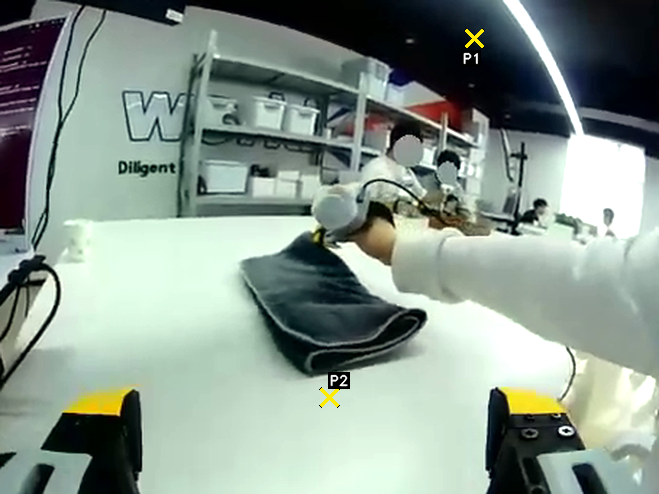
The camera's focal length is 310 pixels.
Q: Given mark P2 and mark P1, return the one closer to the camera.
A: mark P2
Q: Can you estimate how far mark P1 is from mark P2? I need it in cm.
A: 399.6
